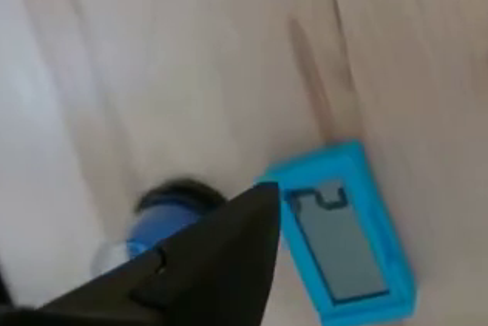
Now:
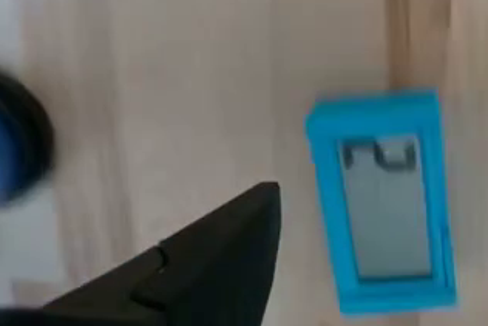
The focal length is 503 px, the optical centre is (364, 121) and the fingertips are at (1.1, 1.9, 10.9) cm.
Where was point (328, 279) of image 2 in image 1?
[308, 304]
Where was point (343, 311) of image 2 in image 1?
out of view
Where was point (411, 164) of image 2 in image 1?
[345, 202]
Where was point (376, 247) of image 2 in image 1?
[339, 274]
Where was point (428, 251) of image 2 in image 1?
[379, 271]
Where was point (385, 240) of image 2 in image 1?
[344, 266]
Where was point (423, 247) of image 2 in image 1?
[375, 269]
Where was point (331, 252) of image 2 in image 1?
[305, 281]
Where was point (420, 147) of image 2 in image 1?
[347, 188]
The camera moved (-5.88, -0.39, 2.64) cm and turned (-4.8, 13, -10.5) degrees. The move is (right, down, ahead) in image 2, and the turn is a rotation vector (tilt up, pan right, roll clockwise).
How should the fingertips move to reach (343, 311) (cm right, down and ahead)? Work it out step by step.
In image 1: out of view, so can't triangulate
Depth ≈ 14.5 cm
Right of the camera = (x - centre x) * depth / focal length = (343 - 364) * 14.5 / 503 = -0.6 cm
Down from the camera = (y - centre y) * depth / focal length = (311 - 121) * 14.5 / 503 = 5.5 cm
Offset = (right, down, depth) - fingertips = (-0.6, 5.5, 14.5) - (1.1, 1.9, 10.9) = (-1.7, 3.6, 3.6) cm
Between the fingers? no
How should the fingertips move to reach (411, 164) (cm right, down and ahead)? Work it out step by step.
In image 1: (345, 202)
Lens distortion: small
Without the rotation = (345, 202) rotated by (4.8, -13, 10.5) degrees = (218, 146)
Shift in x = 218 - 411 = -193 px
Pixels from centre = 218 - 364 = -146 px
Depth = (focal length * move right - pixels from centre * move ahead) / shift = (503 * (-5.88) - (-146) * 2.64) / (-193) = (-2957.64 - (-385.44)) / (-193) = -2572.2 / (-193) = 13.3 cm
Right of the camera = (x - centre x) * depth / focal length = (411 - 364) * 13.3 / 503 = 1.2 cm
Down from the camera = (y - centre y) * depth / focal length = (164 - 121) * 13.3 / 503 = 1.1 cm
Offset = (right, down, depth) - fingertips = (1.2, 1.1, 13.3) - (1.1, 1.9, 10.9) = (0.1, -0.8, 2.4) cm
Between the fingers? no
